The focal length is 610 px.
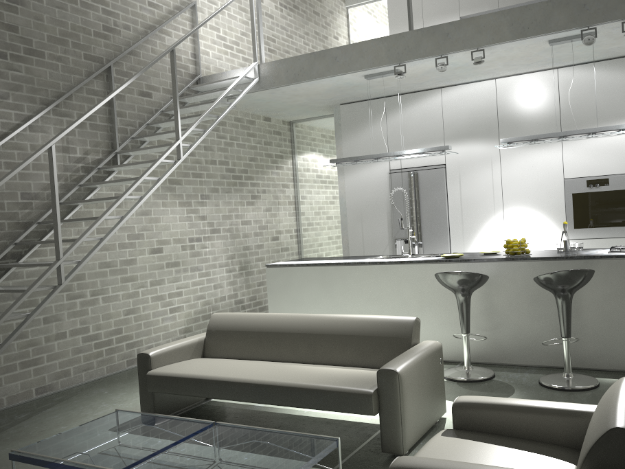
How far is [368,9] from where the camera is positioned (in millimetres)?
11244

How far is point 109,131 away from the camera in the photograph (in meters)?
6.33

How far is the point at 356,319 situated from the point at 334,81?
137 inches

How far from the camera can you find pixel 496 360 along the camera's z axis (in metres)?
5.55

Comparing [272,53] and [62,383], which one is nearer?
[62,383]

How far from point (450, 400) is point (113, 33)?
4.96 m

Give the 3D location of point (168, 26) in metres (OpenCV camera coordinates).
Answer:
(-1.69, -2.45, 7.18)

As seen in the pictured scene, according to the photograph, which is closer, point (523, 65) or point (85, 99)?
point (85, 99)

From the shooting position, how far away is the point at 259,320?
15.8 feet

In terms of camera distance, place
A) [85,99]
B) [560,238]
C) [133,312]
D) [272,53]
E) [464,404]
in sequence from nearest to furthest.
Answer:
1. [464,404]
2. [85,99]
3. [133,312]
4. [560,238]
5. [272,53]

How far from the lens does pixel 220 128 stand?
7939mm

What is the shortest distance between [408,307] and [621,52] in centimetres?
357

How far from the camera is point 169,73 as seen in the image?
7.16 m

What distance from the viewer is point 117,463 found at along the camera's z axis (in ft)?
10.2

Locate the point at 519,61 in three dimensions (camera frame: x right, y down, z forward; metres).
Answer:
(2.24, -1.87, 6.55)

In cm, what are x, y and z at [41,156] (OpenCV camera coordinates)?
(-249, -71, 562)

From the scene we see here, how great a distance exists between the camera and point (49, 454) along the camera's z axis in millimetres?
3288

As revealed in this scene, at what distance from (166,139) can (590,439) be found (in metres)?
5.95

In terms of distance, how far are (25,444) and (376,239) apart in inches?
197

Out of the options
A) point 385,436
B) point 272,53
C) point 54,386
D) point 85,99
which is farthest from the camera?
point 272,53

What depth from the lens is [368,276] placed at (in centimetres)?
614

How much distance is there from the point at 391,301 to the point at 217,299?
2.62 meters

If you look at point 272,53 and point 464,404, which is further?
point 272,53
